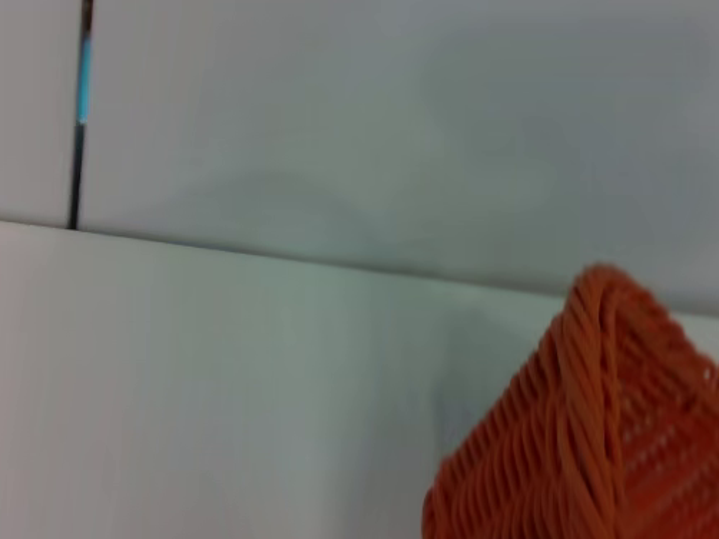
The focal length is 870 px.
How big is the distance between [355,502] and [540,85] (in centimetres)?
20.2

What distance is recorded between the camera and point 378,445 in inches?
16.43

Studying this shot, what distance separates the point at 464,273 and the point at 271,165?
0.457ft

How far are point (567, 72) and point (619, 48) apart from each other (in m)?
0.022

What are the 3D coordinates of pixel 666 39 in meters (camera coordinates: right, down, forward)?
(0.121, -0.091, 0.343)

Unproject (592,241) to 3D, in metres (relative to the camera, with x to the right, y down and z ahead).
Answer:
(0.124, -0.015, 0.464)

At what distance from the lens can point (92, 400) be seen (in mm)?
389

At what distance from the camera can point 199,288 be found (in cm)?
43.2

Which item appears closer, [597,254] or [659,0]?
[659,0]

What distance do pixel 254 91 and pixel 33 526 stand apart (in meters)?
0.197

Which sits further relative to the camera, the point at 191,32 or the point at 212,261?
the point at 212,261

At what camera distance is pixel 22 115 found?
366 millimetres

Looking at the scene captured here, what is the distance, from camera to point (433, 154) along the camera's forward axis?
400 mm

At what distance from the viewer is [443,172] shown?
1.353 ft

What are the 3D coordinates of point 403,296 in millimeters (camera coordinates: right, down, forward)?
(23, 14, 464)

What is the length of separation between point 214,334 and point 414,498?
4.83 inches

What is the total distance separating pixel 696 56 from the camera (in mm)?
351

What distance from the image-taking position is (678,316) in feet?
1.681

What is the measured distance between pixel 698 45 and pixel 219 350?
0.249 m

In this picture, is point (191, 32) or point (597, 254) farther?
point (597, 254)

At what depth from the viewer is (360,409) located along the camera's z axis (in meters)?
0.425
